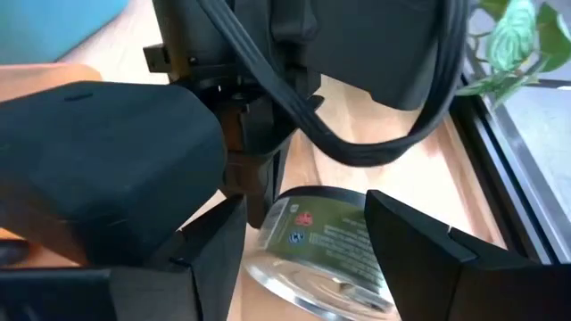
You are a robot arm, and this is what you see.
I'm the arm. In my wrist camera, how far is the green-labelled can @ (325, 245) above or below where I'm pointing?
Down 1.7 cm.
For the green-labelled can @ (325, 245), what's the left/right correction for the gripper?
Right 0.6 cm.
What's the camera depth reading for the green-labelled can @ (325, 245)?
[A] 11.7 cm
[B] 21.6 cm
[A]
